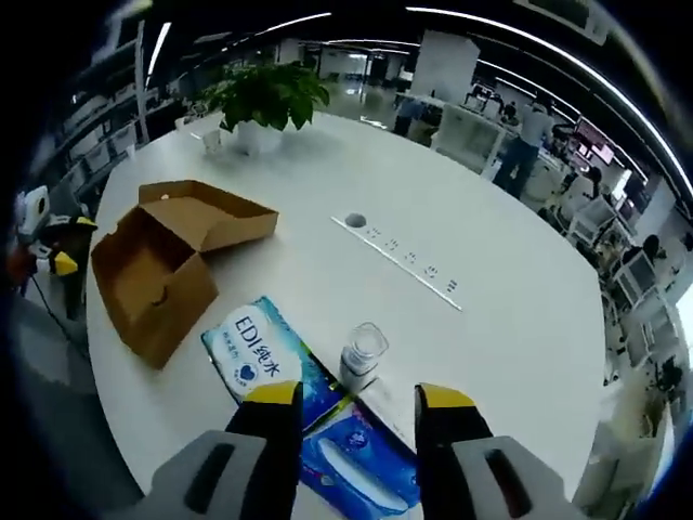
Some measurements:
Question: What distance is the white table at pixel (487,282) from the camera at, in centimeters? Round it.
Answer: About 38 cm.

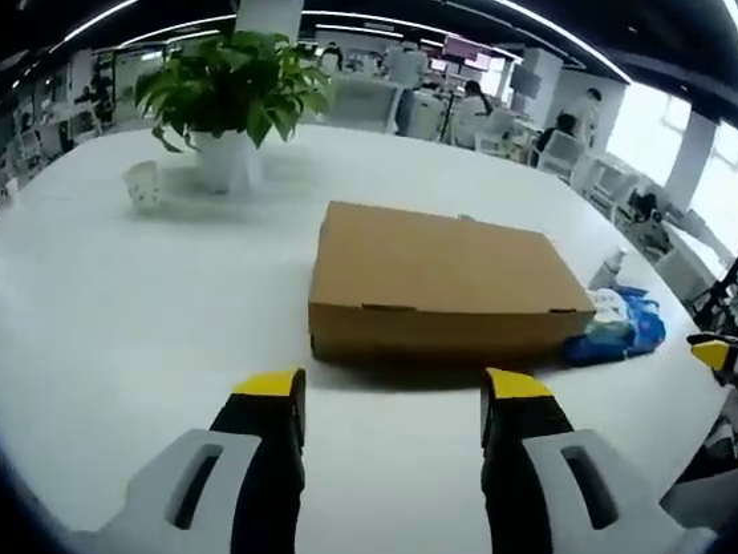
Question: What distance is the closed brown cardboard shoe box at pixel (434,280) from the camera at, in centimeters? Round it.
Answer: About 24 cm.

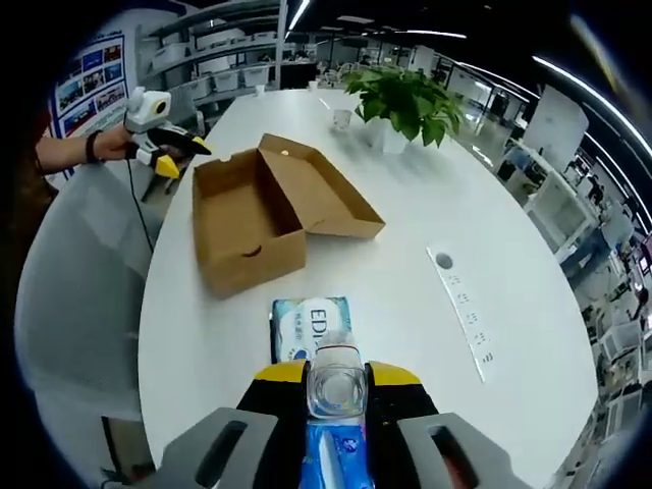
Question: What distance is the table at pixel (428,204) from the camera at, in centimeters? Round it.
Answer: About 50 cm.

